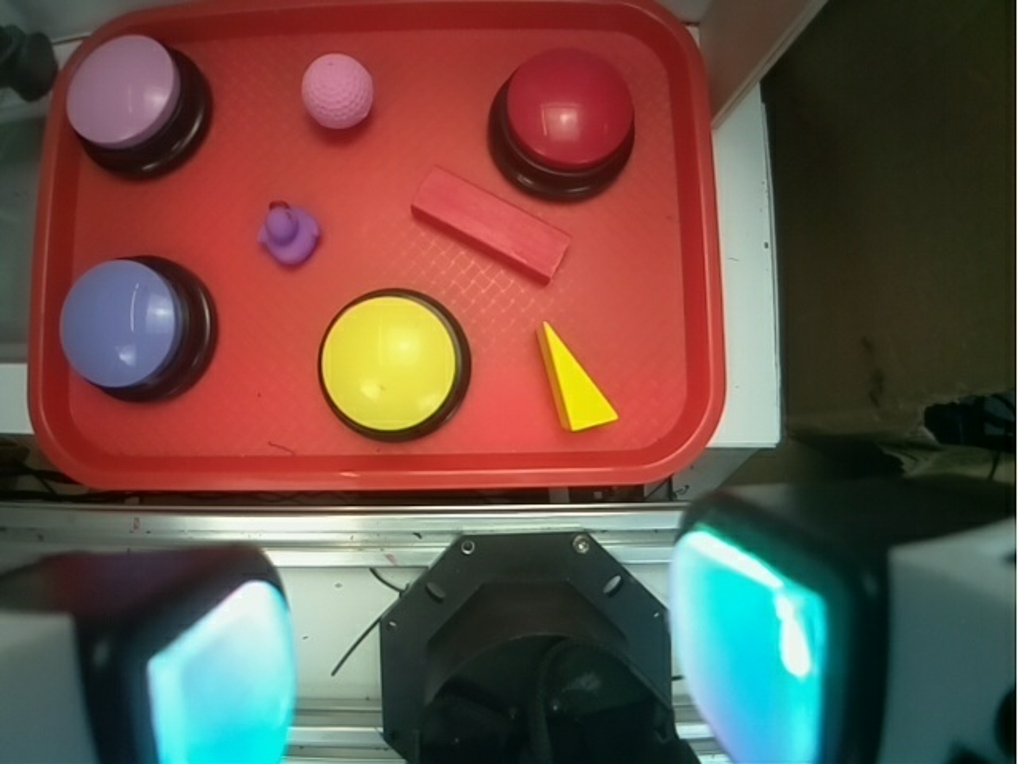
gripper aperture needed for the small pink dimpled ball at pixel 336,89 in inches? Digits only.
=> 1.5
Could you work out the distance between the pink button at pixel 132,101 and the red tray at pixel 668,413 in inches? Digits only.
=> 14.0
How much distance separates the camera from the pink button at pixel 132,101 in inches? Digits only.
=> 10.9
